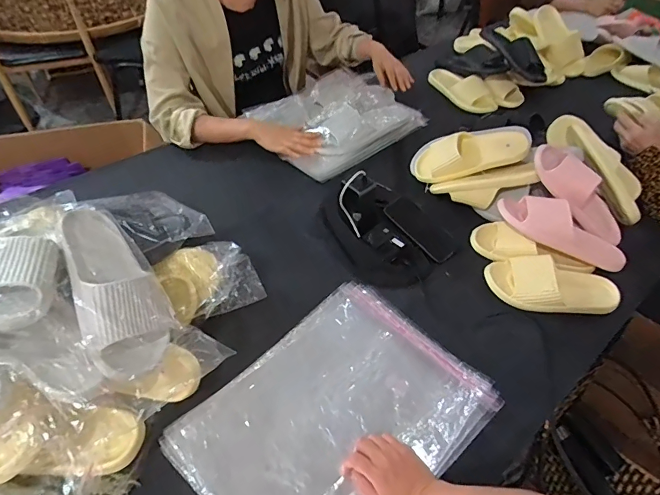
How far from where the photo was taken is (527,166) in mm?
901

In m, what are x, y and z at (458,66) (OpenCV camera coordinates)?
(0.412, -0.578, 1.314)

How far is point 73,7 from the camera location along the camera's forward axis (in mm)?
2204

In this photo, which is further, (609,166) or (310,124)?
(310,124)

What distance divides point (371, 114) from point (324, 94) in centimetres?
19.2

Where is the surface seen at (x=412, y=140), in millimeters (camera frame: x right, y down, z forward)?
(235, -300, 1168)

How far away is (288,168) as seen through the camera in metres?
1.01

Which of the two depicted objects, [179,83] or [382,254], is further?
[179,83]

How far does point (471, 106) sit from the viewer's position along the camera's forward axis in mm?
1235

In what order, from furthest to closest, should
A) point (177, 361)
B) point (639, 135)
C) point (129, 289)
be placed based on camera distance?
point (639, 135), point (177, 361), point (129, 289)

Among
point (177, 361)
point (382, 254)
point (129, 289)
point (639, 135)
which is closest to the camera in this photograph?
point (129, 289)

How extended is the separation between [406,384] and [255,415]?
0.23m

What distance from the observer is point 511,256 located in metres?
0.83

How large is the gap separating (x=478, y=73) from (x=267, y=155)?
2.393ft

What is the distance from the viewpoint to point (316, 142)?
105.5cm

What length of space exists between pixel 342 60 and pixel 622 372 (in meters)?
1.23

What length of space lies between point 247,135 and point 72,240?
0.55m

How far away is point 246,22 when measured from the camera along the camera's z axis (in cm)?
113.0

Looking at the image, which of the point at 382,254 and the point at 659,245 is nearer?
the point at 382,254

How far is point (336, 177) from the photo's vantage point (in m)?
1.00

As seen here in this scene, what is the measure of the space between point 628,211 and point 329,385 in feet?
2.53

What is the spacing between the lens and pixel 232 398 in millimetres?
625

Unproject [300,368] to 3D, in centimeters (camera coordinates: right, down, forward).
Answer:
(-4.6, 19.0, 66.5)
